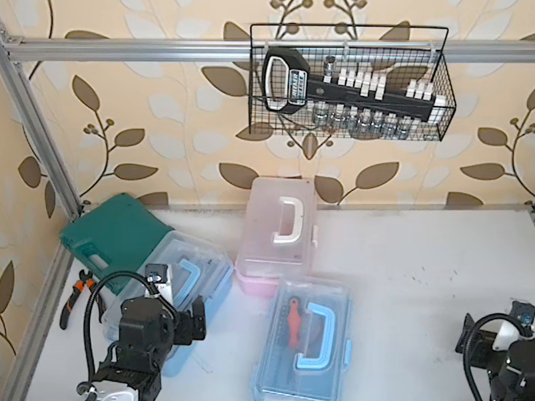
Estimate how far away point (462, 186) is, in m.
1.203
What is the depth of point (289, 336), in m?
0.912
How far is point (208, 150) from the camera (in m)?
1.133
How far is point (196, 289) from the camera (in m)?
0.935
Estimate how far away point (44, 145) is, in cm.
108.9
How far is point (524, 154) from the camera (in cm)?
112.9
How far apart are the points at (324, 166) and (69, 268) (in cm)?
64.0
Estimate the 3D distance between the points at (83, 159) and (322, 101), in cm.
60.7
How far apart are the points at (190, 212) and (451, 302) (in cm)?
65.5
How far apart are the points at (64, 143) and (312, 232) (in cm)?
60.2
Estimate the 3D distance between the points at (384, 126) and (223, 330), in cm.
52.7
